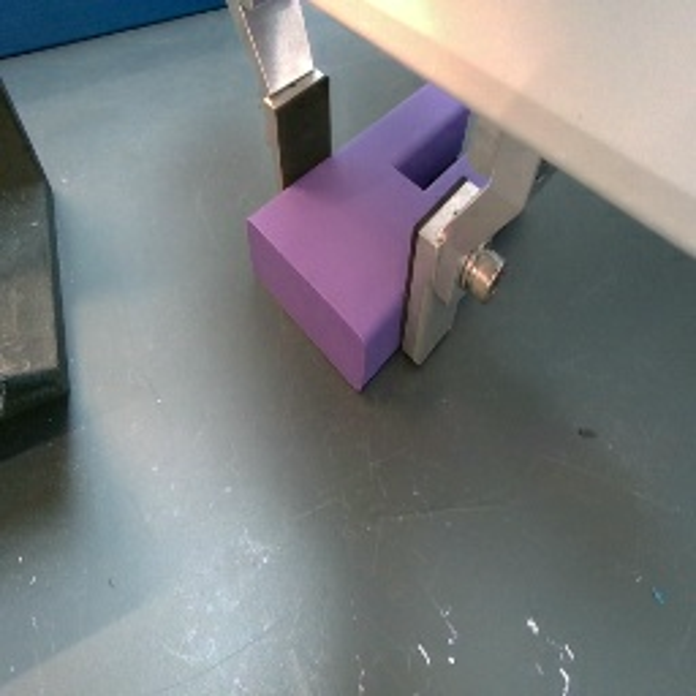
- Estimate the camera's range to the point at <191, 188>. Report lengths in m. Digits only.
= 0.170
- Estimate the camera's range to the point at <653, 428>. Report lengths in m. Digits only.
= 0.129
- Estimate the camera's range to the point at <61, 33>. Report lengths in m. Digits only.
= 0.214
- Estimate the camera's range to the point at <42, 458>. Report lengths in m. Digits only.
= 0.117
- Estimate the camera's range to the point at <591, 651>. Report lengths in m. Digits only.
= 0.101
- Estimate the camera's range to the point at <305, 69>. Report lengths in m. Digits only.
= 0.138
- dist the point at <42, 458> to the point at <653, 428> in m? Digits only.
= 0.180
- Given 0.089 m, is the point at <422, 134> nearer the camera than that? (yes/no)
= No.
